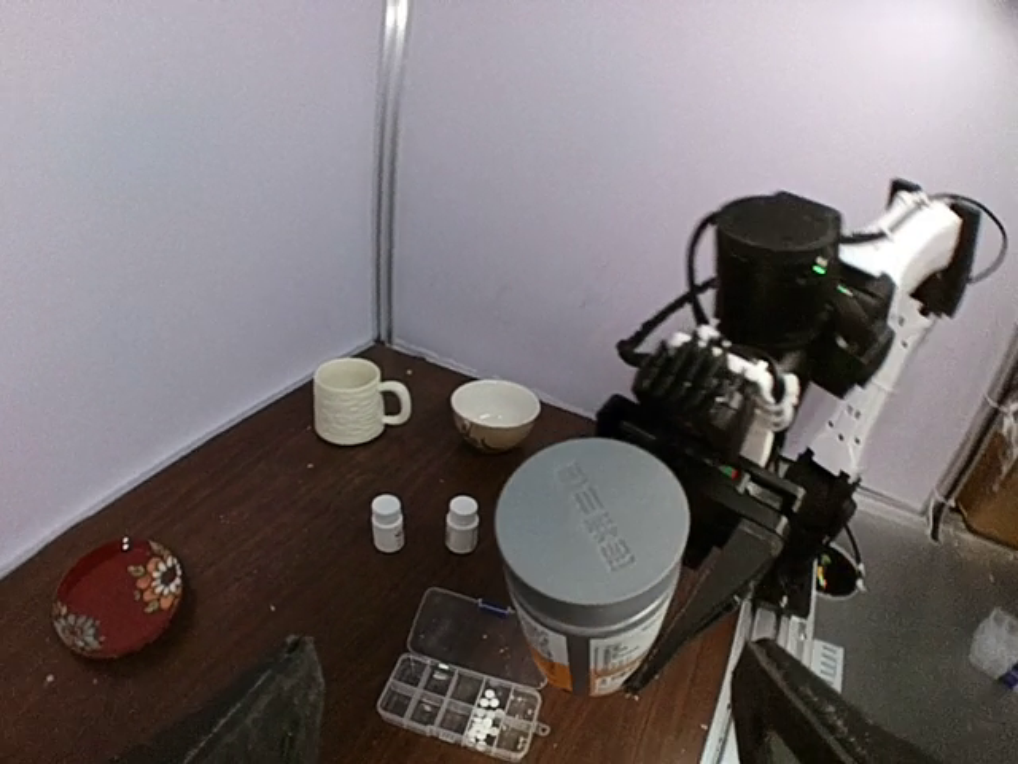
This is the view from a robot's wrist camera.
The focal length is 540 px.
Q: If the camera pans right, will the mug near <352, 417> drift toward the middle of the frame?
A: No.
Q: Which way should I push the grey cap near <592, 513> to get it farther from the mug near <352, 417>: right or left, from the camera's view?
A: Right.
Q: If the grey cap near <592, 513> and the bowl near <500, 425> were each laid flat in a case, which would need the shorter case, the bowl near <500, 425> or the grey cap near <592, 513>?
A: The grey cap.
